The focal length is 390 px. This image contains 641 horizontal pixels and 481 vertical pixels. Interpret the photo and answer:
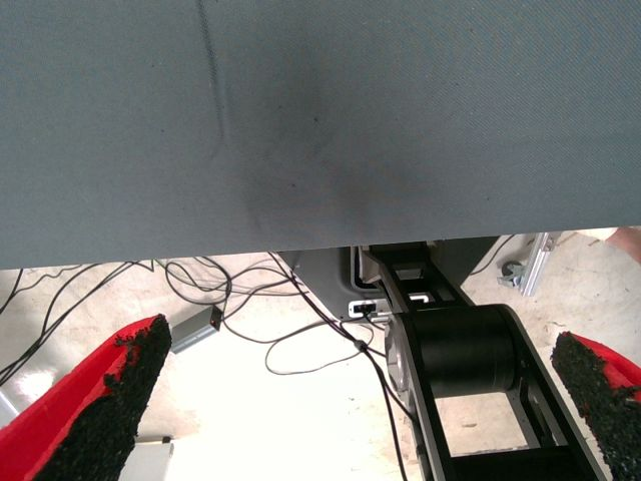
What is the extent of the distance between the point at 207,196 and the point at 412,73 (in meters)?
0.120

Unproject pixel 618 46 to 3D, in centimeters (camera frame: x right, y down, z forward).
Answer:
(13.9, -9.4, 18.4)

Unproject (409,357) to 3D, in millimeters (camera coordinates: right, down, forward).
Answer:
(102, 141, 487)

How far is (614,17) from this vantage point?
17.7 cm

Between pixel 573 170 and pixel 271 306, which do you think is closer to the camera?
pixel 573 170

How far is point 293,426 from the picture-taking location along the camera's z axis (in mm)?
1808

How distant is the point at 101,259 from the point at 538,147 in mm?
253

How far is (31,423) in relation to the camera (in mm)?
62

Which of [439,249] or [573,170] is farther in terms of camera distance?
[439,249]

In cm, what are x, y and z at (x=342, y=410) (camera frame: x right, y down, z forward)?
(6.7, 75.4, 176.5)

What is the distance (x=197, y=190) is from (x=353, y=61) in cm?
10.2

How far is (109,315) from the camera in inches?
53.61

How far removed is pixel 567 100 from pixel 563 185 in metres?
0.050

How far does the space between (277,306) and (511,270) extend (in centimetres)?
82.1

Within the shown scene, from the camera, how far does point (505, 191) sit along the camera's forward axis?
22.3cm

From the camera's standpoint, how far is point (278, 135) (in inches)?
7.62

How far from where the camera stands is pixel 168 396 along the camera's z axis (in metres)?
1.631

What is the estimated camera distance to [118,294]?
4.312ft

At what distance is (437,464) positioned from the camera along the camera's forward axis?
1.315ft

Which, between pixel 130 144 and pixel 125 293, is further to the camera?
pixel 125 293

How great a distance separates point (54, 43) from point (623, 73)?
0.264 metres

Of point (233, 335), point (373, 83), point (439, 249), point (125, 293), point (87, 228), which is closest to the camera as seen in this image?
point (373, 83)

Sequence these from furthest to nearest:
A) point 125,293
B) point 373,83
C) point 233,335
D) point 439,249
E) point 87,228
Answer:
point 233,335
point 125,293
point 439,249
point 87,228
point 373,83
